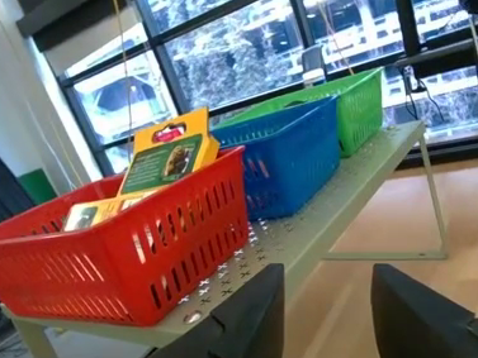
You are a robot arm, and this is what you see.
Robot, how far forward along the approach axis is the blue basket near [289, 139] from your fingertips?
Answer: The blue basket near [289, 139] is 16.3 centimeters ahead.
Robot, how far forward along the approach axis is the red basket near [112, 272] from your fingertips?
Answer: The red basket near [112, 272] is 6.0 centimeters ahead.
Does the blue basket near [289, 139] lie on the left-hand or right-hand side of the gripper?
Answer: I'd say left.
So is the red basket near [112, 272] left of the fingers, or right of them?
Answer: Should be left.
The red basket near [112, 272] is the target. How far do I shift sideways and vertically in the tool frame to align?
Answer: Move the gripper 8.7 centimeters to the left and 3.0 centimeters down.
